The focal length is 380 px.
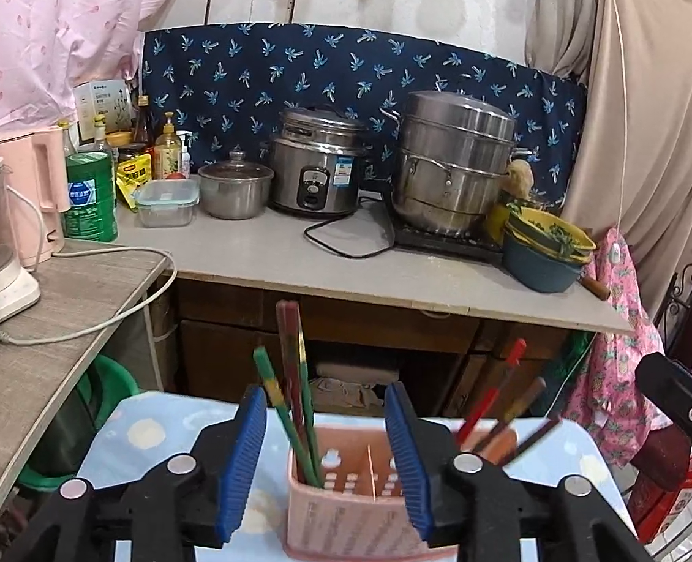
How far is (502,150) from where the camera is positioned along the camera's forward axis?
2.583 ft

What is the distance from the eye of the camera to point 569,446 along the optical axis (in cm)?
44.4

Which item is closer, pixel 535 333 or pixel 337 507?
pixel 337 507

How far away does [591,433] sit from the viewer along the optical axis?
89.0 centimetres

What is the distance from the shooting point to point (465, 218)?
86.2cm

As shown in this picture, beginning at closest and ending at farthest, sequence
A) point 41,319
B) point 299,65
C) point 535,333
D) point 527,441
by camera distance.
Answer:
point 527,441 < point 41,319 < point 535,333 < point 299,65

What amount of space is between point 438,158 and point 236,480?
814 mm

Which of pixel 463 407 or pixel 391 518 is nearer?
pixel 391 518

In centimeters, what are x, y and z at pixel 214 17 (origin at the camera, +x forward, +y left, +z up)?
(97.7, 42.1, 88.8)

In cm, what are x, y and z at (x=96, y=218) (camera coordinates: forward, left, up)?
(63.4, 50.1, 13.1)

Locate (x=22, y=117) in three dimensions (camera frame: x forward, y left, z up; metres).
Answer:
(0.525, 0.683, 0.363)

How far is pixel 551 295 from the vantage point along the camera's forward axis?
818 millimetres

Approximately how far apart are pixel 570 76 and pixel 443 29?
46.6 centimetres

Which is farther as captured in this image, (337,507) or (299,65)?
(299,65)

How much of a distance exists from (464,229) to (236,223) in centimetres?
55.1

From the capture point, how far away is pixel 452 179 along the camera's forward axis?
2.616 ft

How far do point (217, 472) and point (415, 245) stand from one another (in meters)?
0.844

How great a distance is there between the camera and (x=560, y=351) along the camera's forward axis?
953 mm

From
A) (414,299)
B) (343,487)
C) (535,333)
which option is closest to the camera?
(343,487)

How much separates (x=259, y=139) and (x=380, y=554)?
1.149m

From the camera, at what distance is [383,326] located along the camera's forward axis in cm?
83.4

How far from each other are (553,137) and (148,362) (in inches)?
50.76

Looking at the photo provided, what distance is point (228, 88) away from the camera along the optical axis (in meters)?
1.031
